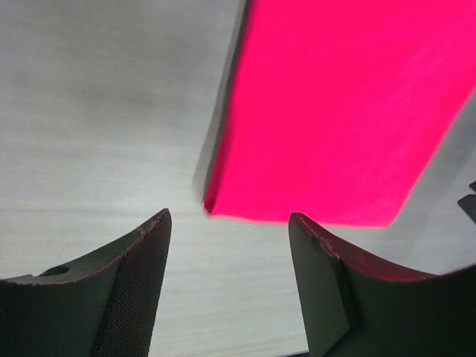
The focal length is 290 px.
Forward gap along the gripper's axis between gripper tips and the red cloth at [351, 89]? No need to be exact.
12 cm
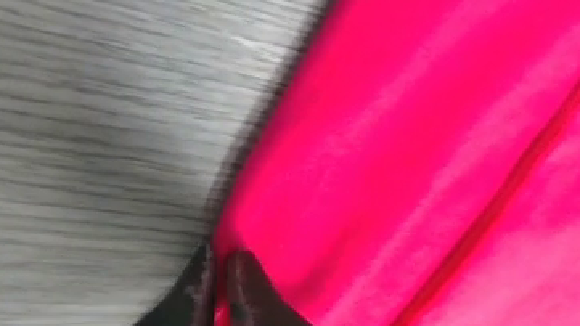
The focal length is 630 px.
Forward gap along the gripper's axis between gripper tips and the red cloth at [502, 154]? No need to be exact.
3 cm
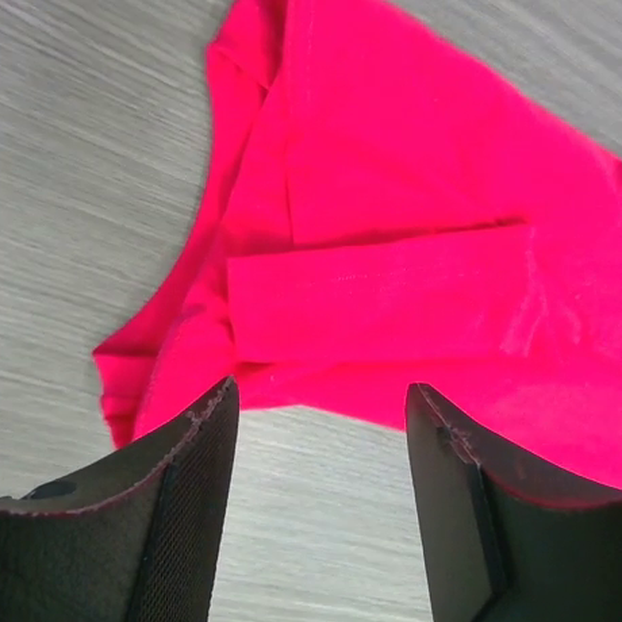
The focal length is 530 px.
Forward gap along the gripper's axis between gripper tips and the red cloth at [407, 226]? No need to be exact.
13 cm
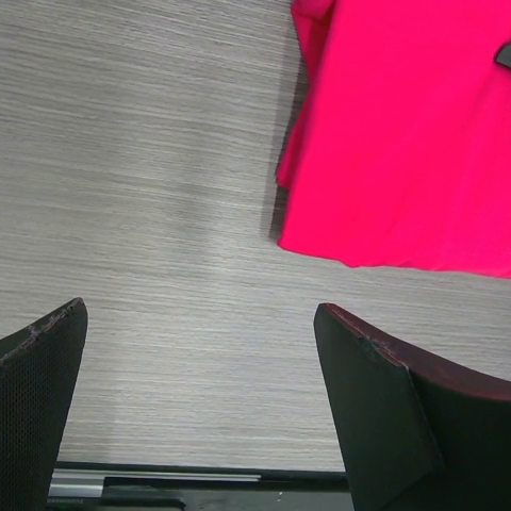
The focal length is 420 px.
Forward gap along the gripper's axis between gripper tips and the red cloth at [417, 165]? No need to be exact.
18 cm
